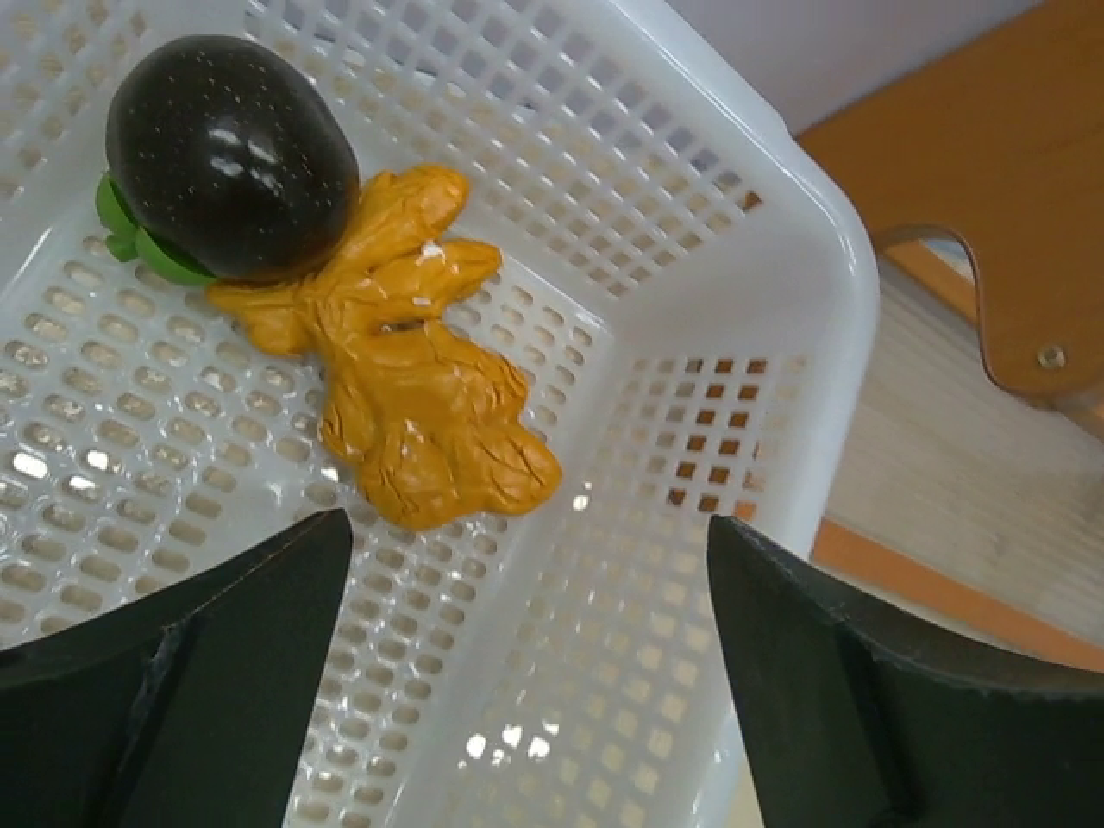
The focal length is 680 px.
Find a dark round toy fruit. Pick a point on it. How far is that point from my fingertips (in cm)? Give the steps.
Where the fingertips would meet: pixel (525, 530), depth ≈ 14.8 cm
Dark round toy fruit: pixel (232, 163), depth ≈ 16.9 cm
Ahead = object depth - fingertip depth = 16.9 - 14.8 = 2.1 cm
Right of the fingertips ≈ -7.6 cm
Down from the fingertips ≈ -8.9 cm
Total distance = √(ahead² + right² + down²) = √(2.1² + (-7.6)² + (-8.9)²) = 11.9 cm
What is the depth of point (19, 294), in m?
0.19
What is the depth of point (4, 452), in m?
0.19
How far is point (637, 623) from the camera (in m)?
0.21
